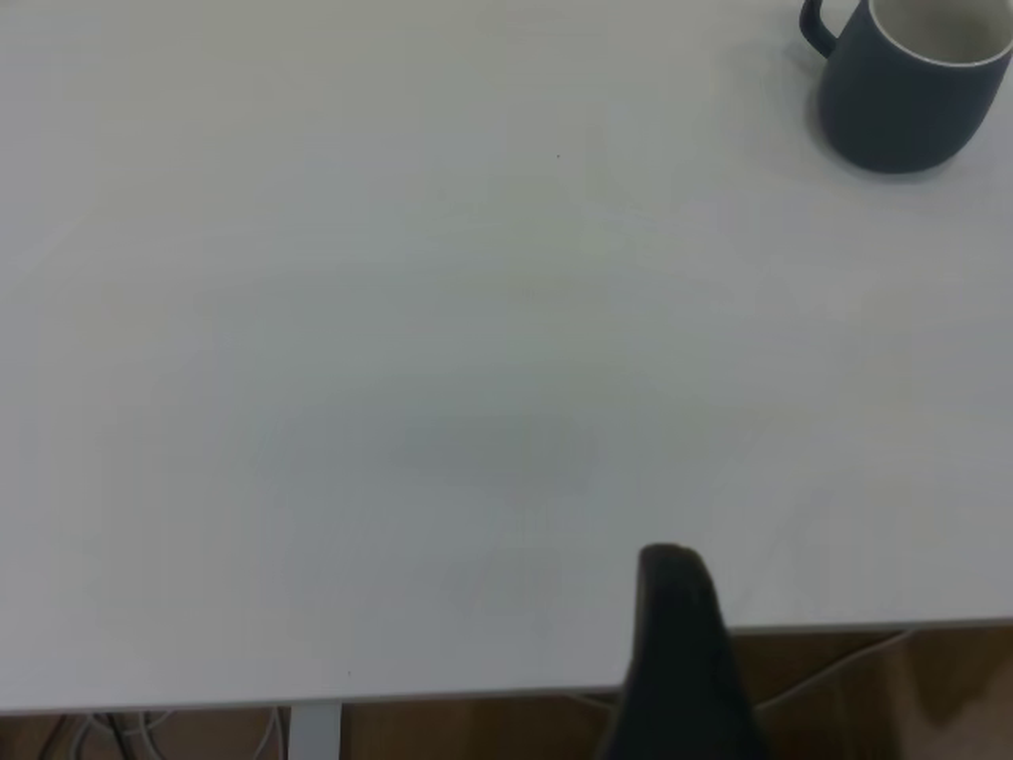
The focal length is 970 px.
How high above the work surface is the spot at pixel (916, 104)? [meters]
around 0.063 m
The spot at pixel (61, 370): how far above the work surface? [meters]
around 0.000 m
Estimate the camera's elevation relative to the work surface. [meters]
around 0.460 m
